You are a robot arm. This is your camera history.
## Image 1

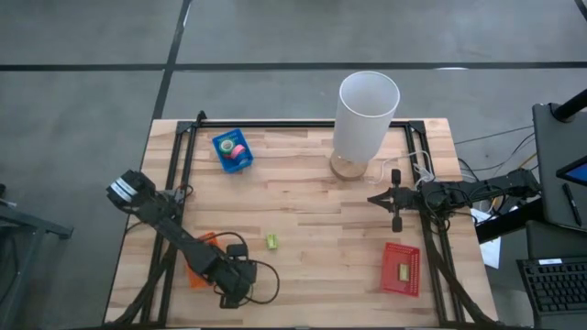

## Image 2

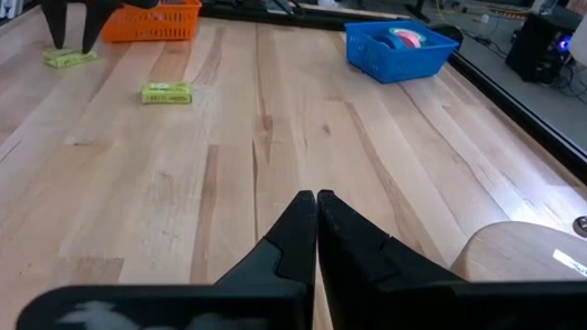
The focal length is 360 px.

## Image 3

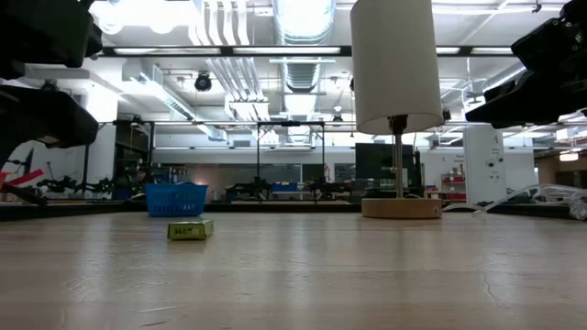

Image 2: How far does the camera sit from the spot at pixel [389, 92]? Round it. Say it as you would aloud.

Fifty centimetres

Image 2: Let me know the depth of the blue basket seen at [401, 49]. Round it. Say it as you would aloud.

Fifty centimetres

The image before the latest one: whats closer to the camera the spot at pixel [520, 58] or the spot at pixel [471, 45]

The spot at pixel [520, 58]

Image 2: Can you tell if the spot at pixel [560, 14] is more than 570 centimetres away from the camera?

No

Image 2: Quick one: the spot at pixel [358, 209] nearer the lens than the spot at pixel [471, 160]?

Yes

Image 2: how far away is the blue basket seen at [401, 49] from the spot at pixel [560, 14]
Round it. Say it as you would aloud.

Three hundred forty-five centimetres

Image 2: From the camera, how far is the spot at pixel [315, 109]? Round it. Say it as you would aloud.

Forty-four centimetres

